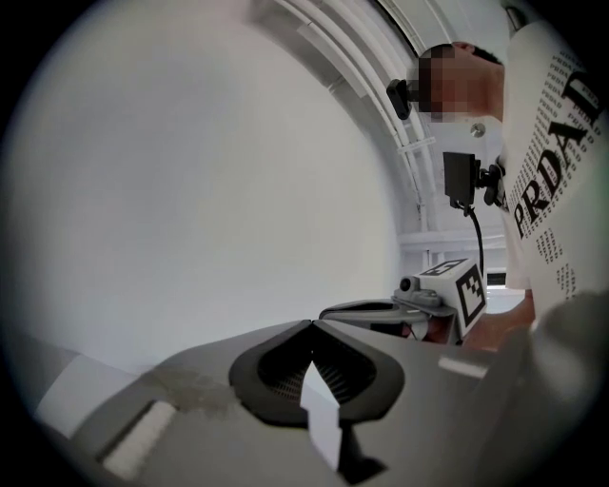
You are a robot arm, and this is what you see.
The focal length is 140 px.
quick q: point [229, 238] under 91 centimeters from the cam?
Yep.
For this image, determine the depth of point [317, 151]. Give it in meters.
Approximately 0.730 meters.
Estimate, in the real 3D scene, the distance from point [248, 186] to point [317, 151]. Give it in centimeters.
Approximately 49.0 centimeters.
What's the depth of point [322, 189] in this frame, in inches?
Approximately 29.0 inches.
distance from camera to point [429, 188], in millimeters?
Approximately 1572 millimeters.
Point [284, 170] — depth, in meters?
Approximately 0.581 meters.
